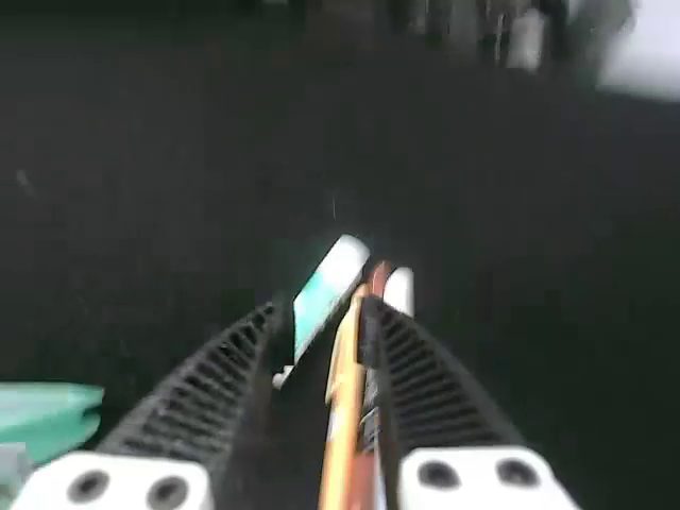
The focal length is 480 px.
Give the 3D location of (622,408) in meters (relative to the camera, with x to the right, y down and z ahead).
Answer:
(0.147, 0.082, 0.259)

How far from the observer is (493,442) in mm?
88

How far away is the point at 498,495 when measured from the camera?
0.075 m

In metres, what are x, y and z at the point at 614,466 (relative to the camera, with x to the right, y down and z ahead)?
(0.135, 0.107, 0.244)

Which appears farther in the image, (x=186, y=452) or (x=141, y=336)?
(x=141, y=336)

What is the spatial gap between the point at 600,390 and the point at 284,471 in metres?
0.174

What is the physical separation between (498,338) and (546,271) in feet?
0.175

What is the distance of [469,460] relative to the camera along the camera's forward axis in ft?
0.266

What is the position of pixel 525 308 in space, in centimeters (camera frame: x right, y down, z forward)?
(10.1, 3.1, 27.5)

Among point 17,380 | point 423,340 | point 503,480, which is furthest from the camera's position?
point 17,380

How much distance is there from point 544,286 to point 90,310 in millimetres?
255

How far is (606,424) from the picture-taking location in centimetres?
25.3

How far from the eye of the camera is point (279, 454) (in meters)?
0.240

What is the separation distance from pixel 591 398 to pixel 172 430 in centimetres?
23.8

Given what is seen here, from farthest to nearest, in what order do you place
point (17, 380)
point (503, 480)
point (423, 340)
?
1. point (17, 380)
2. point (423, 340)
3. point (503, 480)

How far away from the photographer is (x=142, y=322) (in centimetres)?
25.9

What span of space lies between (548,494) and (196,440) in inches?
2.36

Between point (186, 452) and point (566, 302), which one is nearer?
point (186, 452)

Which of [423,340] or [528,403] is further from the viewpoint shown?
[528,403]

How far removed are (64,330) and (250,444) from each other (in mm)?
202

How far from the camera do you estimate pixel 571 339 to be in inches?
10.72

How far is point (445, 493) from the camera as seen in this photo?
0.247 feet

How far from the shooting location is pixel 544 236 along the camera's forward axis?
0.296 meters
